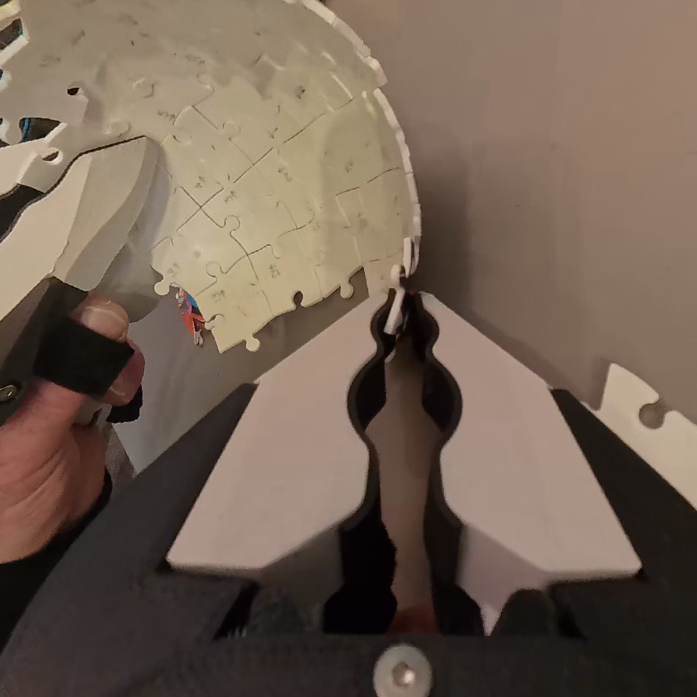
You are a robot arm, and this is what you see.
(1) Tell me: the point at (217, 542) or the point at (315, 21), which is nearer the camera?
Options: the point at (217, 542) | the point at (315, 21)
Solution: the point at (217, 542)
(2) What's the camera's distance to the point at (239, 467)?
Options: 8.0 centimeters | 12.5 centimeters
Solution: 8.0 centimeters
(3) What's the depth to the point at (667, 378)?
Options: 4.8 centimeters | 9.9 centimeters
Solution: 9.9 centimeters
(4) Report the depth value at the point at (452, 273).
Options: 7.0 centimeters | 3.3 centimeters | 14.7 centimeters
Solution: 14.7 centimeters
